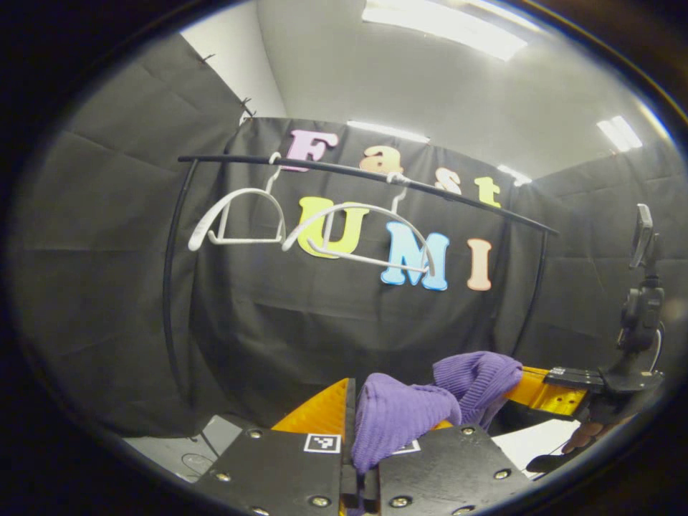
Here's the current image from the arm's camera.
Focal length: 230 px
How far off is the point at (x=335, y=115) from whoever took this picture? Measure in cm.
The point at (x=335, y=115) is at a depth of 251.1 cm.

Out of the black rail at (x=364, y=174) and the point at (x=249, y=308), which is closer in?
Looking at the black rail at (x=364, y=174) and the point at (x=249, y=308), the camera sits closer to the black rail at (x=364, y=174).

camera distance: the point at (x=395, y=122) less than the point at (x=543, y=192)? Answer yes or no.
No

Compare the depth of the point at (x=509, y=215) and the point at (x=413, y=325); which is closer to the camera?
Between the point at (x=413, y=325) and the point at (x=509, y=215), the nearer to the camera turns out to be the point at (x=509, y=215).

Tell me the distance from the camera to the point at (x=443, y=283). Measure in cm.
From where the picture was taken, the point at (x=443, y=283) is about 99.8 cm away.

Now find how far the point at (x=543, y=192) is from the point at (x=395, y=122). Measure in cm.
Straight-line distance, the point at (x=395, y=122) to the point at (x=543, y=192): 207.9 cm.

